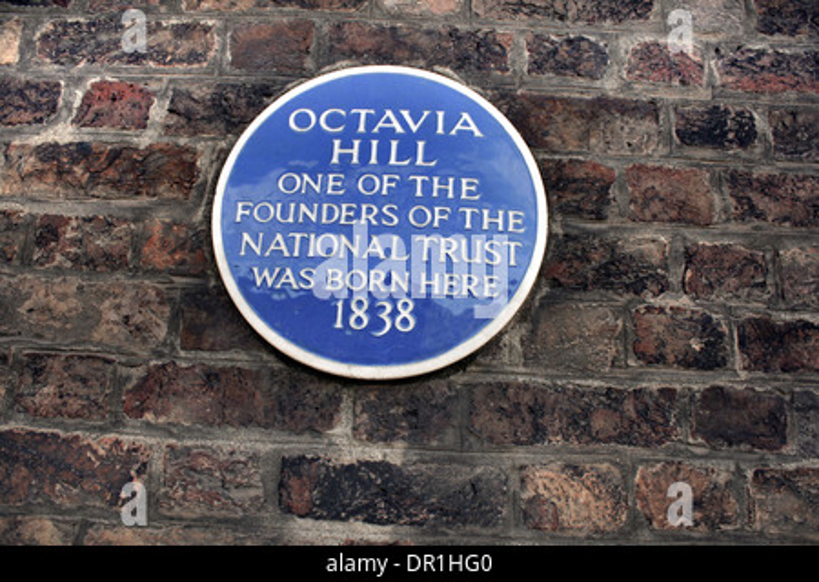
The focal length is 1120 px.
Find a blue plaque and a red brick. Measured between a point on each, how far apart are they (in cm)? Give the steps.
Blue plaque: pixel (381, 224), depth ≈ 115.5 cm
Red brick: pixel (392, 491), depth ≈ 110.7 cm
Difference in the image plane ≈ 26.8 cm
Depth difference = 115.5 − 110.7 = 4.8 cm
Total distance = √(difference in the image plane² + depth difference²) = √(26.8² + 4.8²) = 27.2 cm
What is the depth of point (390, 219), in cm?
115.7
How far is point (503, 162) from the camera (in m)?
1.180
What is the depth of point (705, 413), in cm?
113.2
